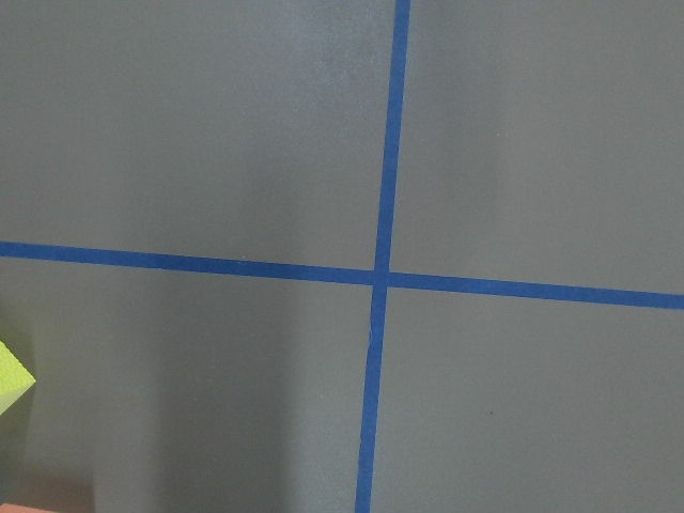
Looking through the camera, the point at (x=591, y=488) is about 328 mm away.
The depth of the point at (x=669, y=317) is 331 mm.
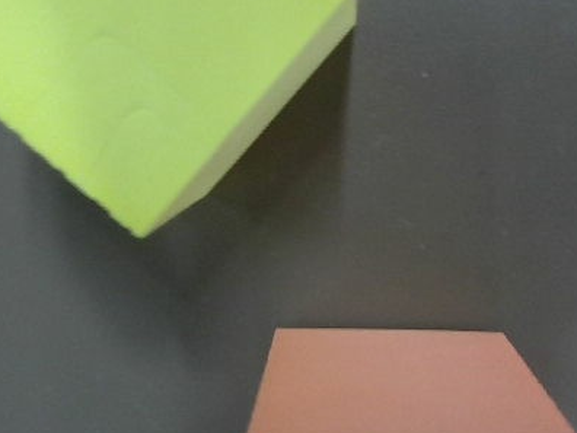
Looking through the camera, the point at (x=483, y=318) is about 188 mm away.
The depth of the point at (x=197, y=429) is 201 mm.
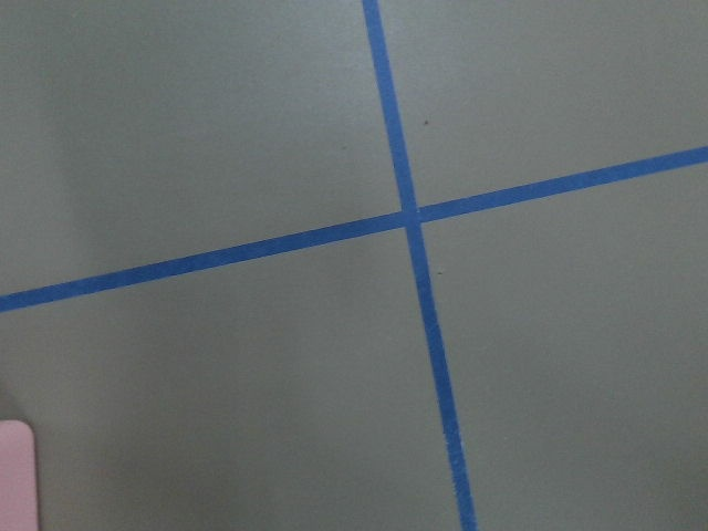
Looking through the camera, the point at (x=18, y=502) is about 307 mm away.
The depth of the point at (x=175, y=413) is 316 mm.
